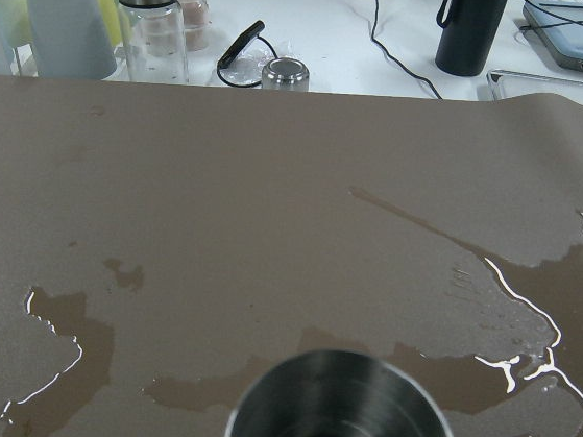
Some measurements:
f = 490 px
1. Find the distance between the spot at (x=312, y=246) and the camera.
I'd say 29.7 cm.
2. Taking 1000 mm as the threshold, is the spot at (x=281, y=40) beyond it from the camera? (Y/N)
N.
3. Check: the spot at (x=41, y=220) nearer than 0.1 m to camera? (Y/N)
N.
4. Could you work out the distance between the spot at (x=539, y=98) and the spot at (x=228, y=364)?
Around 36.2 cm, point to point.
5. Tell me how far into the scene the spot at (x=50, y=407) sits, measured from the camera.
21.6 cm from the camera.
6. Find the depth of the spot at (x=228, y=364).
The camera is 23.6 cm from the spot at (x=228, y=364).
